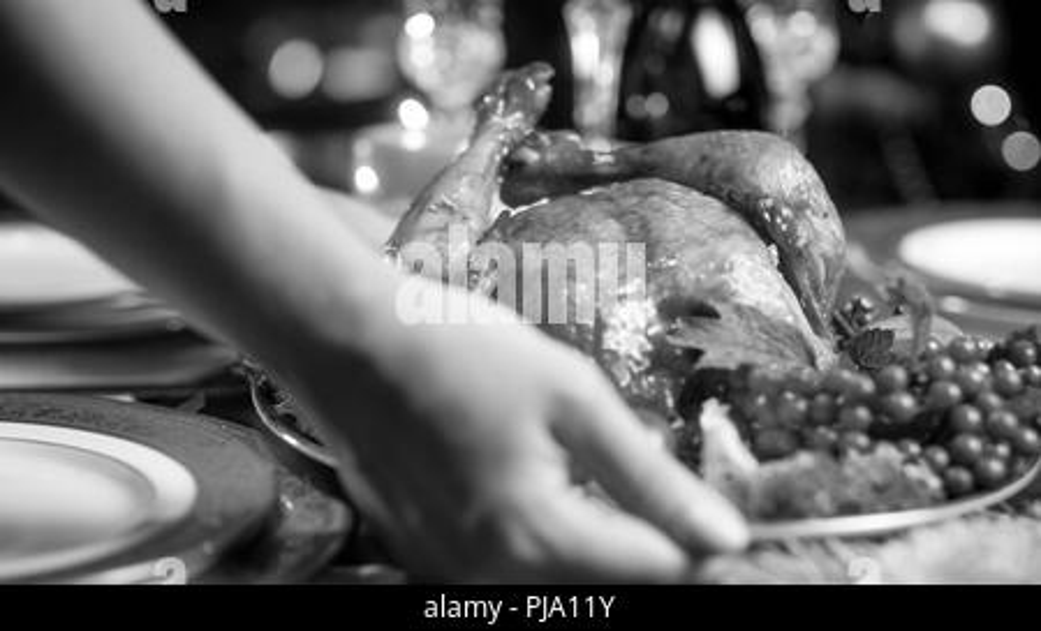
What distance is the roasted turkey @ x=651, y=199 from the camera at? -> Around 106 cm.
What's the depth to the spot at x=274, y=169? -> I'd estimate 77 cm.
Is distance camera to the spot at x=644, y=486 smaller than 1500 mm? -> Yes.
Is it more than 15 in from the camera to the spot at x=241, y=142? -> Yes.
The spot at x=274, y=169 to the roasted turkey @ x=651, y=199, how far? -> I'd say 33 cm.
